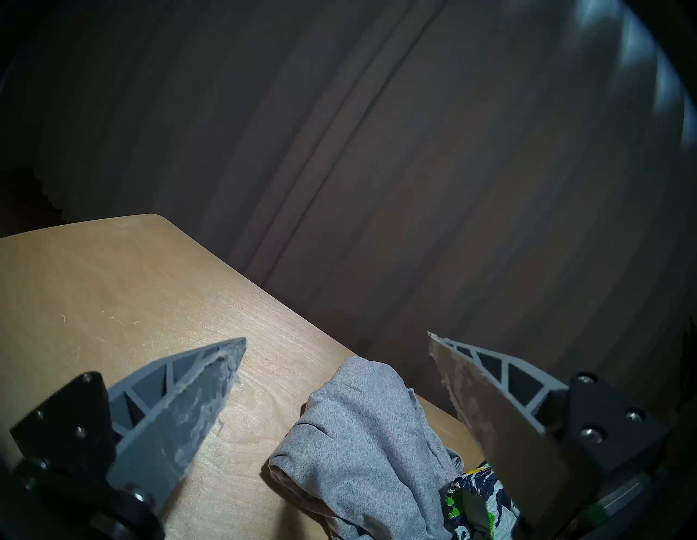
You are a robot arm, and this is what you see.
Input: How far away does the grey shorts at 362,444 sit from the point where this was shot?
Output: 22.4 centimeters.
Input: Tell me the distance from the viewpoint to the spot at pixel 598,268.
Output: 76.5 centimeters.
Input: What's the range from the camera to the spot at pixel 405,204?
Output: 85.0 centimeters.
